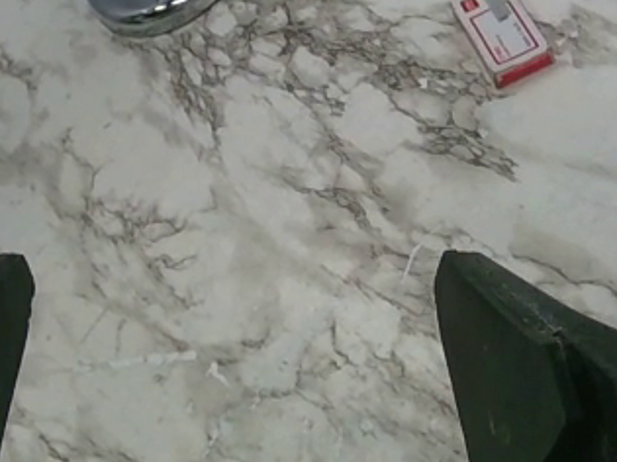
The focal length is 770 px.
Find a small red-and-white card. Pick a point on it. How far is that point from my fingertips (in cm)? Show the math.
Where the fingertips would meet: pixel (232, 264), depth ~ 14.9 cm
Small red-and-white card: pixel (500, 30), depth ~ 47.2 cm
Forward = object depth - fingertip depth = 47.2 - 14.9 = 32.3 cm
Right of the fingertips ~ 14.9 cm
Down from the fingertips ~ -10.4 cm
Straight-line distance = sqrt(forward**2 + right**2 + down**2) = sqrt(32.3**2 + 14.9**2 + (-10.4)**2) = 37.1 cm
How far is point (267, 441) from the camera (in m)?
0.430
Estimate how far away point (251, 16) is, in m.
0.579
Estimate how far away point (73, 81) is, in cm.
62.3
